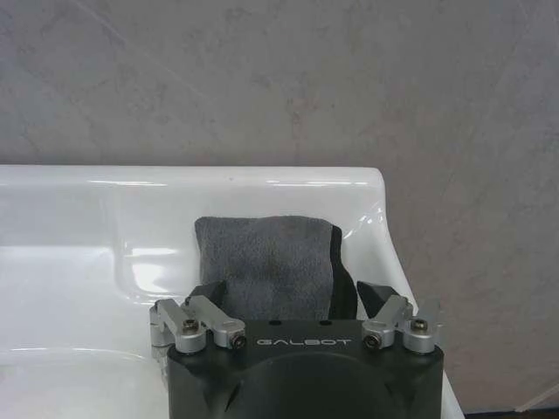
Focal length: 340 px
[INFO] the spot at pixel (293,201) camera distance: 272 mm
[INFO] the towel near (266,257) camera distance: 224 mm
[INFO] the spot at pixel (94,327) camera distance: 247 mm
